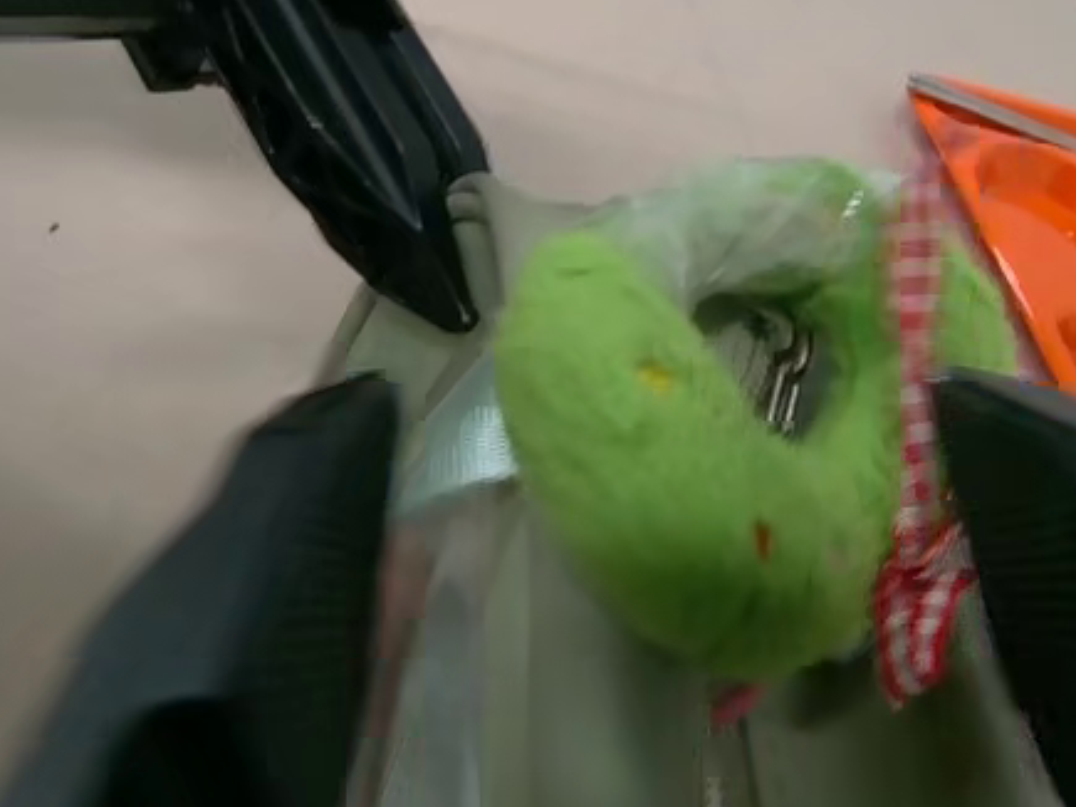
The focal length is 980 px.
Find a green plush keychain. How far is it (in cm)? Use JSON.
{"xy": [735, 538], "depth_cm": 8.4}
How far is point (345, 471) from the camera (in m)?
0.086
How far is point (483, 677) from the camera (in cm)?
9.9
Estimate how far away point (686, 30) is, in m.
0.502
